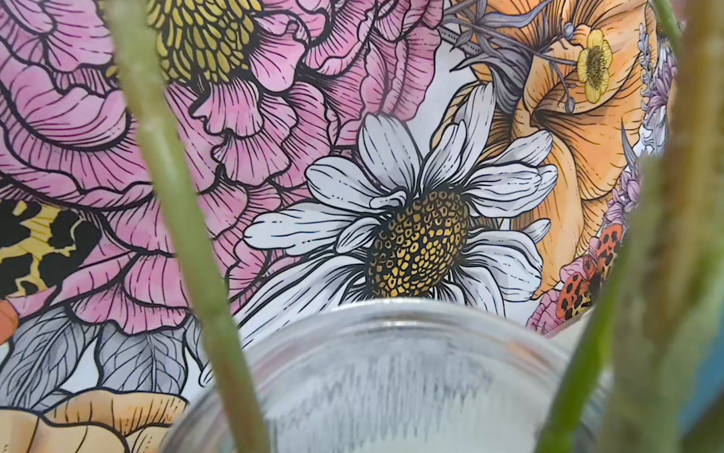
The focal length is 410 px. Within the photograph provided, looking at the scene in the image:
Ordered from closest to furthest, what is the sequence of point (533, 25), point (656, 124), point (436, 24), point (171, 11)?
point (171, 11) → point (436, 24) → point (533, 25) → point (656, 124)

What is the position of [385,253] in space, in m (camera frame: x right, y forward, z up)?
(0.020, 0.313, -0.018)

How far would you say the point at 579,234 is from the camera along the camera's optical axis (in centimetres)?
43.0

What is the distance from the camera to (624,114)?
421 mm

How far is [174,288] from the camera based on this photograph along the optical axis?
0.252 metres

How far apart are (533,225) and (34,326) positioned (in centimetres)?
37.2

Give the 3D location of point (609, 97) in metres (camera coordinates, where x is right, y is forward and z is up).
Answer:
(0.266, 0.401, 0.130)

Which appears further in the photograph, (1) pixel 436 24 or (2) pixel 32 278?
(1) pixel 436 24

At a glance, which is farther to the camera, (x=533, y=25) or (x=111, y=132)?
(x=533, y=25)

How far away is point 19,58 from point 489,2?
0.292 meters

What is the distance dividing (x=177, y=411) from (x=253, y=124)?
170mm

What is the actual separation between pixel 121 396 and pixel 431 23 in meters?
0.295

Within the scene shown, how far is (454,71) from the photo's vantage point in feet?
0.996

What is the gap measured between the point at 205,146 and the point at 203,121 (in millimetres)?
13

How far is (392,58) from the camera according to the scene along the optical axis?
27.8 centimetres

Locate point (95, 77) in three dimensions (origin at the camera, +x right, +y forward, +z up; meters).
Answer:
(-0.128, 0.212, 0.069)

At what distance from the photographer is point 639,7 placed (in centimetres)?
39.1

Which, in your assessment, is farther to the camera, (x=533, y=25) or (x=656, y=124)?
(x=656, y=124)

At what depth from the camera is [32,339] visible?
22.8 centimetres

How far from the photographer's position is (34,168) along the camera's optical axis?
211mm

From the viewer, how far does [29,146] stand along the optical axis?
20.8 cm

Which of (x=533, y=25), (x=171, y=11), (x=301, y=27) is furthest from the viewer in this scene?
(x=533, y=25)

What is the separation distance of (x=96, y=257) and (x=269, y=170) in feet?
0.320
